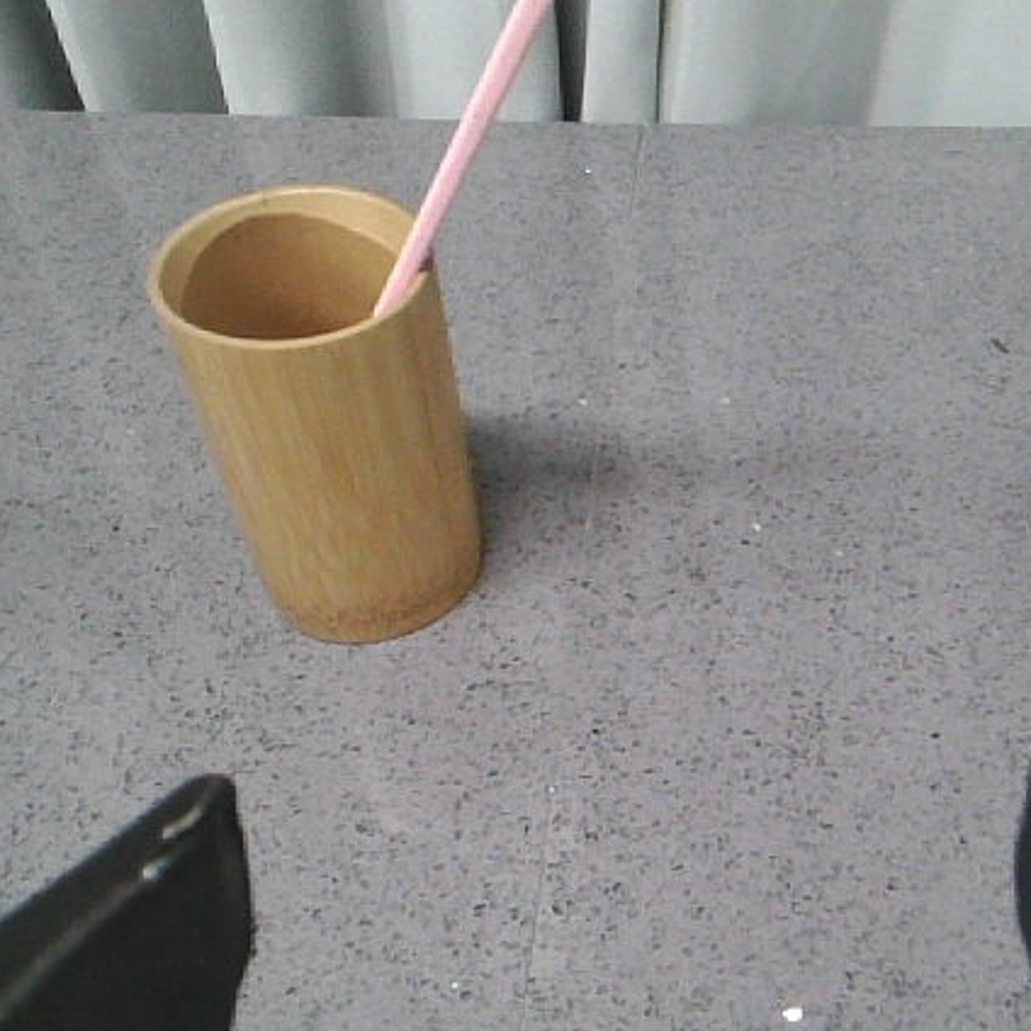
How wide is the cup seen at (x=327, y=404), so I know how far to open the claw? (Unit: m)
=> I'd say 0.074 m.
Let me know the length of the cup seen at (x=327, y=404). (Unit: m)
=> Around 0.147 m long.
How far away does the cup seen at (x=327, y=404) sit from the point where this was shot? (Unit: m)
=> That's 0.328 m.
